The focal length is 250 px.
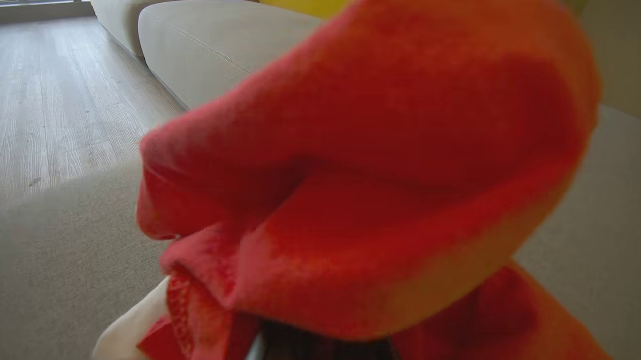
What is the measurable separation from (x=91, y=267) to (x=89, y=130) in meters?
0.992

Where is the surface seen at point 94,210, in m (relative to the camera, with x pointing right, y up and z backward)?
(-0.167, -0.023, -0.181)

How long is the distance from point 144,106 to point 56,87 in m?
0.497

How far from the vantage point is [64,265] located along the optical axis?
146mm

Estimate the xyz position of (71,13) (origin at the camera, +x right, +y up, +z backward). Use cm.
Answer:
(-213.2, 142.8, -201.7)

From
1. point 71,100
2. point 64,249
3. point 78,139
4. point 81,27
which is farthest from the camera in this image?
point 81,27

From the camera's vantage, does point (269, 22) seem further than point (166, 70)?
No

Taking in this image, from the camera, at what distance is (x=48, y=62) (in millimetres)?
1264

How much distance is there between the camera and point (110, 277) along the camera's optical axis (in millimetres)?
141

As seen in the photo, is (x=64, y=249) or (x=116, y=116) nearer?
(x=64, y=249)

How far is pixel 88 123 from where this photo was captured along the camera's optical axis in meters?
0.879

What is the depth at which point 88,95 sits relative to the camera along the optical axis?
102.7 centimetres

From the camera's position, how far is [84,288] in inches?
5.37

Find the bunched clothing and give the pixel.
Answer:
(382, 164)

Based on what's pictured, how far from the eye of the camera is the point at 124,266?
0.481 feet

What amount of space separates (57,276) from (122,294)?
0.158 feet

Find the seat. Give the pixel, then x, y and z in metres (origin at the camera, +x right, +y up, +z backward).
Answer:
(62, 251), at (-0.165, -0.046, -0.154)

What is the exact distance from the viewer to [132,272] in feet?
0.469

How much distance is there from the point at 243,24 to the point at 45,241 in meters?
0.655
